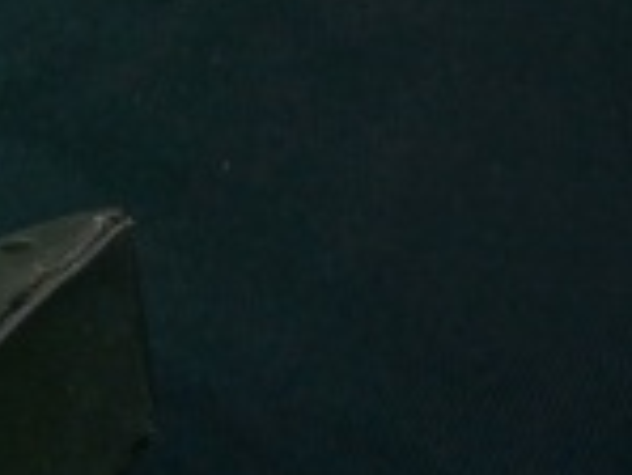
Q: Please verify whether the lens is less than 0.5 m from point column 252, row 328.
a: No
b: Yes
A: b
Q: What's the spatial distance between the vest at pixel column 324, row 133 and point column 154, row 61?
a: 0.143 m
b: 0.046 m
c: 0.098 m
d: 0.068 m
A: d
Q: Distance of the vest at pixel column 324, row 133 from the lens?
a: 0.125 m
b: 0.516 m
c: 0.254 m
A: c
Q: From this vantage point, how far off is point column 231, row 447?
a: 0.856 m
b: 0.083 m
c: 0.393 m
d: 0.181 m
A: d
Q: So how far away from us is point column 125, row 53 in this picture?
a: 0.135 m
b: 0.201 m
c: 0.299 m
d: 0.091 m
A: c
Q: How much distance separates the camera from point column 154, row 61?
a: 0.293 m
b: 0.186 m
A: a
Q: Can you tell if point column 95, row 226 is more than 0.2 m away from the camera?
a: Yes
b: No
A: b
